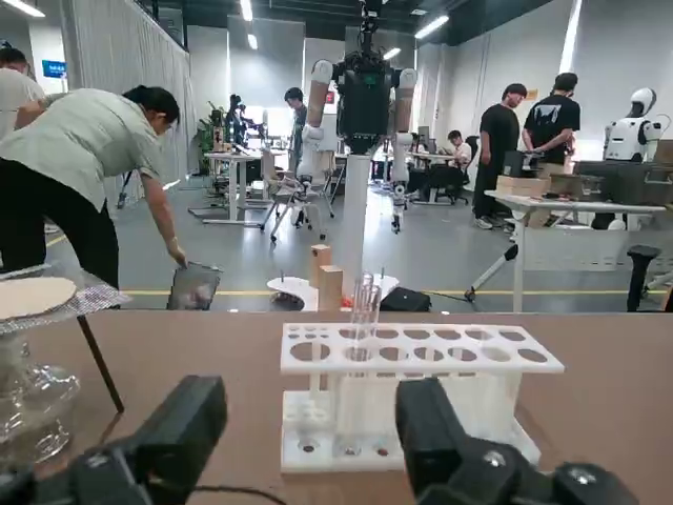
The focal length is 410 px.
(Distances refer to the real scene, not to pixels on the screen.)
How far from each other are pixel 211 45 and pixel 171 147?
1.784 meters

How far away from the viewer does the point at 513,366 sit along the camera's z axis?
308 mm

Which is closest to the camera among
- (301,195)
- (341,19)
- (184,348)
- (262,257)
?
(184,348)

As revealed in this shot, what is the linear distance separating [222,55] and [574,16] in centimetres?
521.4

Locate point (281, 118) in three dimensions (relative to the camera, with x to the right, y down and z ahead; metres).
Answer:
(-0.936, -2.219, 6.508)

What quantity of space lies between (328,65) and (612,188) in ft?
5.707

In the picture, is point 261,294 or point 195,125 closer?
point 261,294

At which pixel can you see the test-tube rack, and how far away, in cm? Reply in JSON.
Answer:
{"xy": [421, 362], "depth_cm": 30.6}

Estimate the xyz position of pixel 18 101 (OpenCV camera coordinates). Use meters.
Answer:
(-2.660, -1.287, 3.343)

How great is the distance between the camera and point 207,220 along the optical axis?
4591mm

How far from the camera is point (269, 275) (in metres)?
3.010

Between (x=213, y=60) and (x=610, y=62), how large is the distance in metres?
5.702

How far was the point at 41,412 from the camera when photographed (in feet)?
1.007

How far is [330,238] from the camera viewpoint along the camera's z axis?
4.198 metres

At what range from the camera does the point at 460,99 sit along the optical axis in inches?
277.30

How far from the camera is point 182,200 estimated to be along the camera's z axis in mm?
5778

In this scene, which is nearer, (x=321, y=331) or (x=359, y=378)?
(x=359, y=378)

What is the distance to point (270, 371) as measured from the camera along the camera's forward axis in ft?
1.489
